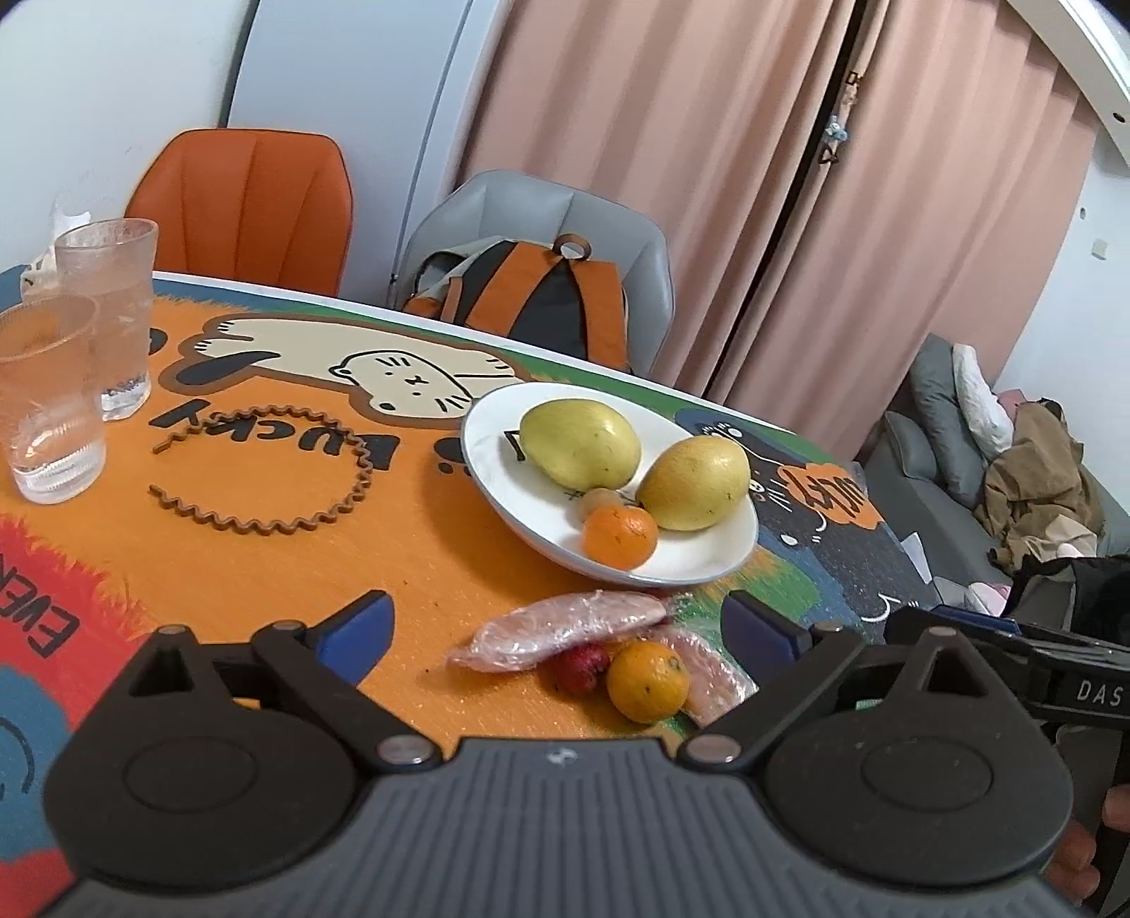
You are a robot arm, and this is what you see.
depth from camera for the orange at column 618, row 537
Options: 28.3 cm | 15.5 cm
28.3 cm
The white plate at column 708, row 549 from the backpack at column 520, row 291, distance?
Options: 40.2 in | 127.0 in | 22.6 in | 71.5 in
22.6 in
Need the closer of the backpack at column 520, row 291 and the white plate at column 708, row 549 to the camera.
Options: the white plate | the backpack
the white plate
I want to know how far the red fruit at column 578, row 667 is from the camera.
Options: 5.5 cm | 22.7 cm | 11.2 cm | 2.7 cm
22.7 cm
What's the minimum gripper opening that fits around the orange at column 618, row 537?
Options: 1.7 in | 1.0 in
1.7 in
